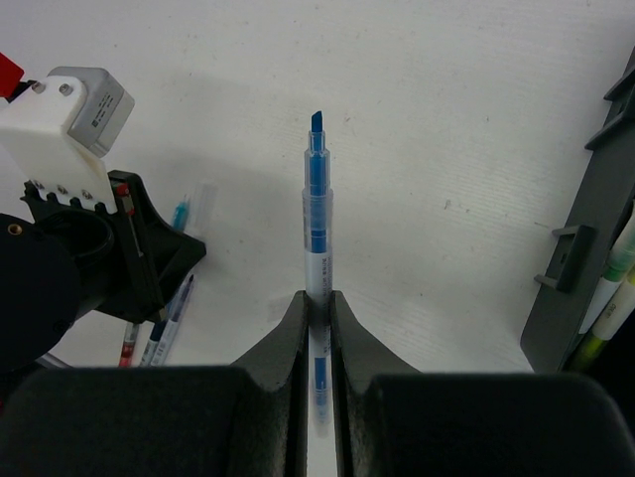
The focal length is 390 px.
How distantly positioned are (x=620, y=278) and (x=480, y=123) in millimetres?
146

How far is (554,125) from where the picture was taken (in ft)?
0.852

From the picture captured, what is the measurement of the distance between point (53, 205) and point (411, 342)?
25.1cm

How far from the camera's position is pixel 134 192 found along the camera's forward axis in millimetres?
233

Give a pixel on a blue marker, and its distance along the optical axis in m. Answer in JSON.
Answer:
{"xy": [317, 209], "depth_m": 0.125}

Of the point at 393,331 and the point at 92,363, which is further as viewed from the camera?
the point at 92,363

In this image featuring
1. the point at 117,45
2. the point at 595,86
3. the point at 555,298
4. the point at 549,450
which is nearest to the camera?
the point at 549,450

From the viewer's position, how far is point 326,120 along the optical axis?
0.311 meters

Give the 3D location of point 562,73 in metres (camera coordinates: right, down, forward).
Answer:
(0.159, -0.115, 0.258)

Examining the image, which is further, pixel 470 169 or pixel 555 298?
pixel 470 169

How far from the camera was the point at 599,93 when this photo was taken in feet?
0.825

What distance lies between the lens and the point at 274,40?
326 mm

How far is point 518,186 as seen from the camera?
266 mm

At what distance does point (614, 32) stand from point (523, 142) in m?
0.086

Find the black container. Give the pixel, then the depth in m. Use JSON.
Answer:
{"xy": [580, 249], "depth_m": 0.195}

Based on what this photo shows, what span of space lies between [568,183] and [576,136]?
3.1cm

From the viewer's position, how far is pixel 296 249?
318 mm

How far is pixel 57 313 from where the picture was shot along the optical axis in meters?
0.188

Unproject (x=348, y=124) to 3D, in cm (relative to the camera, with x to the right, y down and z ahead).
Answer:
(1.8, -9.4, 30.5)
